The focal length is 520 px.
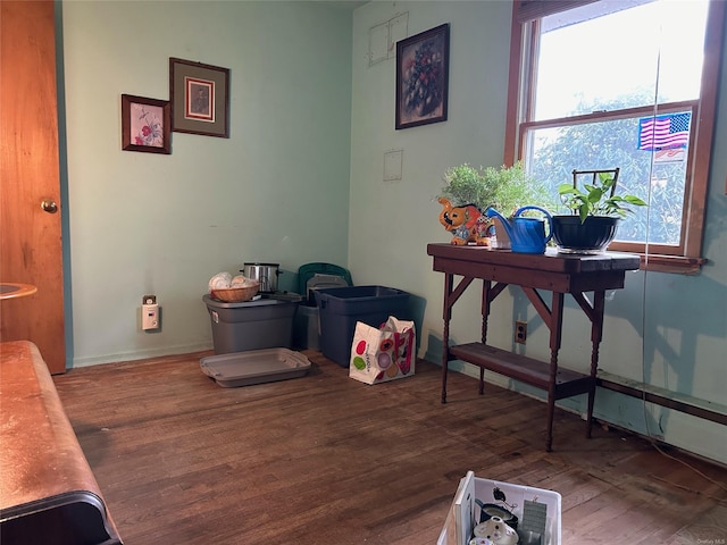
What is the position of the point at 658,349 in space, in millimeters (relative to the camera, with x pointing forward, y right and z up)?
(2250, 1267, -330)

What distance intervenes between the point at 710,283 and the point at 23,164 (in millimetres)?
3285

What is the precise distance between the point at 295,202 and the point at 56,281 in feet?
5.34

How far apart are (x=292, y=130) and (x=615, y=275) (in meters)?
2.45

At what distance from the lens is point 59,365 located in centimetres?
292

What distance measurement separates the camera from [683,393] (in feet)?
7.14

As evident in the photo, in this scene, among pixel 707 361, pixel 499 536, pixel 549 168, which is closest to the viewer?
pixel 499 536

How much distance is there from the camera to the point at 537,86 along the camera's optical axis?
2742 mm

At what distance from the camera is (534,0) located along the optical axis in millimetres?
2621

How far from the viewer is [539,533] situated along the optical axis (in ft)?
4.45

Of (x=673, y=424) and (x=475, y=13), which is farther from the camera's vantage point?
(x=475, y=13)

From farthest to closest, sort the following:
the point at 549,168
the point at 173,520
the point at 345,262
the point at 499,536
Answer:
the point at 345,262
the point at 549,168
the point at 173,520
the point at 499,536

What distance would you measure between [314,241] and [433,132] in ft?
4.02

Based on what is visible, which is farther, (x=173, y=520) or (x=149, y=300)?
(x=149, y=300)

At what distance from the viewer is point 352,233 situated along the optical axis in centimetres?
409

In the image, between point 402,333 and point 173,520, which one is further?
point 402,333

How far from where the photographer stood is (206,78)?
3367 millimetres

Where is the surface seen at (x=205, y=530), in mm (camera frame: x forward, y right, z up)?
(1577, -477, -779)

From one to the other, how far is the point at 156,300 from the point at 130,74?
138 cm

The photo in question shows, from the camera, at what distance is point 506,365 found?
2.41m

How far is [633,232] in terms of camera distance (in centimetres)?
235

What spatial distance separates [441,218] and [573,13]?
1.17 metres

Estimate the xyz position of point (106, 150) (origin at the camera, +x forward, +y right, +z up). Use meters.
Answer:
(3.10, -1.52, 0.72)
